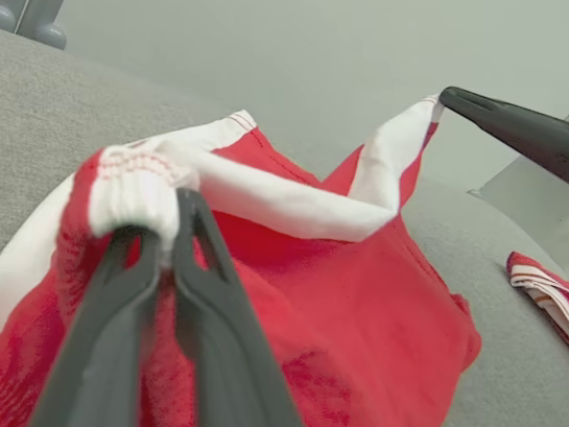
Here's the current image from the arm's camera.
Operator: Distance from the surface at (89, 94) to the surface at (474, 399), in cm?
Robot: approximately 27.9 cm
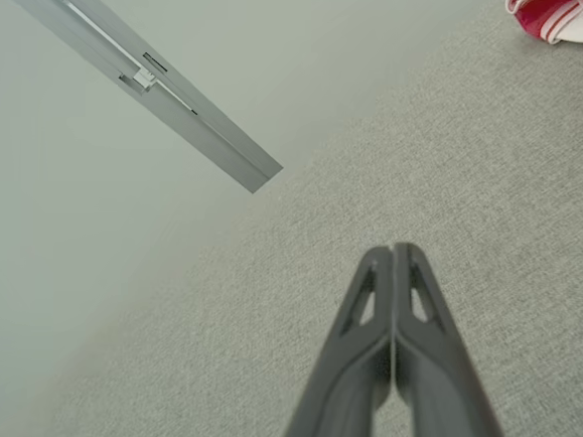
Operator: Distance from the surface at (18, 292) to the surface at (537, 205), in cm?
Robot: approximately 98.0 cm
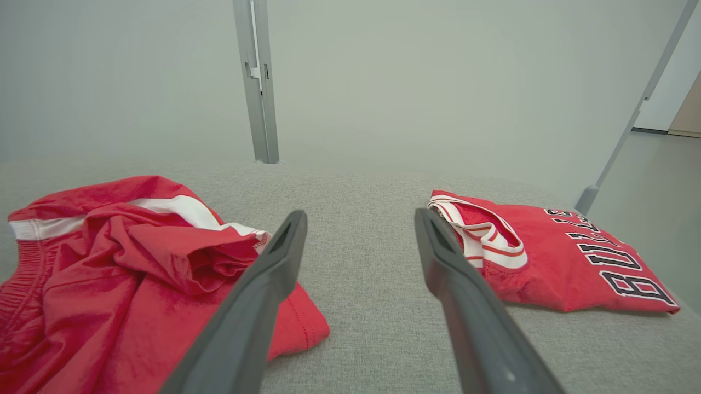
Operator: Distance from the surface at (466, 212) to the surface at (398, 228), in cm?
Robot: approximately 8.5 cm
